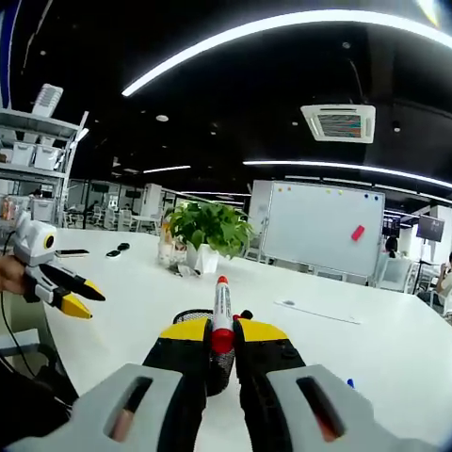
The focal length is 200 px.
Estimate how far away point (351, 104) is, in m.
1.552
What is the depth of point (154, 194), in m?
5.399
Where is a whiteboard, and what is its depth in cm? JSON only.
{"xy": [314, 220], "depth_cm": 129.8}
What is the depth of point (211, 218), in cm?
76.9
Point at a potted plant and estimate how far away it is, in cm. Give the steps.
Location: (214, 230)
Opposite edges: (190, 203), (227, 256)
Apparent size = √((227 - 190)² + (256 - 203)²) = 65 px
Real size ≈ 26.9 cm
Depth = focal length · real size / apparent size = 200 · 26.9 / 65 = 82.8 cm
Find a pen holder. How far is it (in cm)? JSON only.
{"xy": [220, 363], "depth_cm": 19.3}
